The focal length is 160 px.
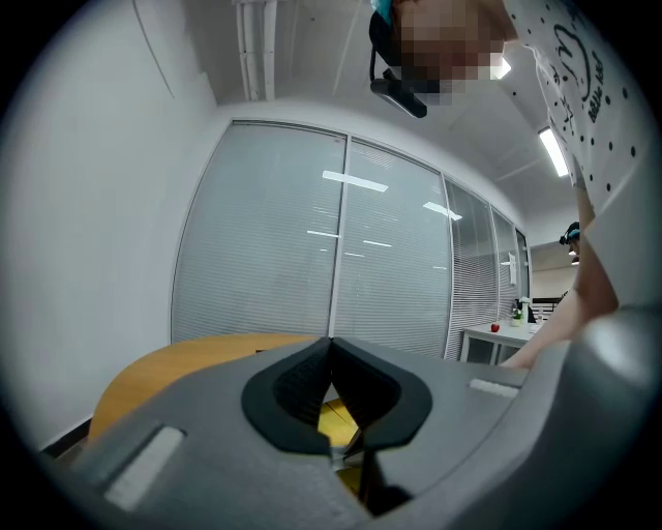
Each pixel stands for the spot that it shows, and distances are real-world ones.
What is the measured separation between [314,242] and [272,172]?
62.8 cm

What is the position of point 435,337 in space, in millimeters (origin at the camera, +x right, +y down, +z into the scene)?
(932, 658, 1151)

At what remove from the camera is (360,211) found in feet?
3.669

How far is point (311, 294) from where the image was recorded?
3.205 ft

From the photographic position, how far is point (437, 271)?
4.014ft

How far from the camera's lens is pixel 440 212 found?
132.6cm

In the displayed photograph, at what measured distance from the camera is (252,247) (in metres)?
0.933

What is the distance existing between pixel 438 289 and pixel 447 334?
1.504 feet

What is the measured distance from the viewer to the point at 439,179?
140.7 centimetres

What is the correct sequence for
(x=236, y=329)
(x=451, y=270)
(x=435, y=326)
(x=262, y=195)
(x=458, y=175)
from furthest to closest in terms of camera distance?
(x=458, y=175)
(x=451, y=270)
(x=435, y=326)
(x=262, y=195)
(x=236, y=329)

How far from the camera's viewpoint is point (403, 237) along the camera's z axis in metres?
1.179

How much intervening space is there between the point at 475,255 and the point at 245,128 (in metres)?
2.670

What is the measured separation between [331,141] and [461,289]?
1.874 meters

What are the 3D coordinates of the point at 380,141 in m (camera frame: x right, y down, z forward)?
(0.489, -1.211, 1.271)

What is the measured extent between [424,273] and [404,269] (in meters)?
0.214

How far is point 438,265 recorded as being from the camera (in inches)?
48.57

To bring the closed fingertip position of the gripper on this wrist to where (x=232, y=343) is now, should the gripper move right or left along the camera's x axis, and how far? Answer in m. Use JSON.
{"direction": "left", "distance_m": 0.459}

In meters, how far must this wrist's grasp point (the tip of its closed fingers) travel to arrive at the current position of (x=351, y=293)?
0.939

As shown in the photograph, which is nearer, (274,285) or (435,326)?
(274,285)

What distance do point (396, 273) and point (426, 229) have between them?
54.2 centimetres

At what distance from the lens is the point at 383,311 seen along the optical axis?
1065 millimetres

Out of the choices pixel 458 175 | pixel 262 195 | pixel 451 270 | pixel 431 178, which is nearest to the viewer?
pixel 262 195

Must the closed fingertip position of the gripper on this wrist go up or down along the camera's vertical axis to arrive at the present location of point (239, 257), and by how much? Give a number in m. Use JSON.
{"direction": "up", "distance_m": 0.094}

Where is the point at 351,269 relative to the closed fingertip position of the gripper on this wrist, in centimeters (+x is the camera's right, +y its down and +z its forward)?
(13.1, -1.3, 93.8)

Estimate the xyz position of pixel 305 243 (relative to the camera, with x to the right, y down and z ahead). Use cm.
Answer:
(-16.3, -13.1, 100.8)

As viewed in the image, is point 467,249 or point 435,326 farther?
point 467,249

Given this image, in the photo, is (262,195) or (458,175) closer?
(262,195)
